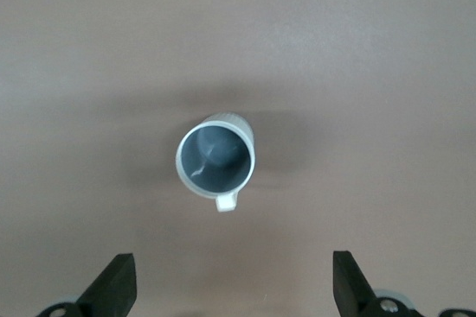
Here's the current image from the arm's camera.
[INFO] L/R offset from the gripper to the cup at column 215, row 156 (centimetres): left 4.2
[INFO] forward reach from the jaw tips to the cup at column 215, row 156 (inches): 11.2
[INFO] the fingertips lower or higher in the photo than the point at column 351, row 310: higher
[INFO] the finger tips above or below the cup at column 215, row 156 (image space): below
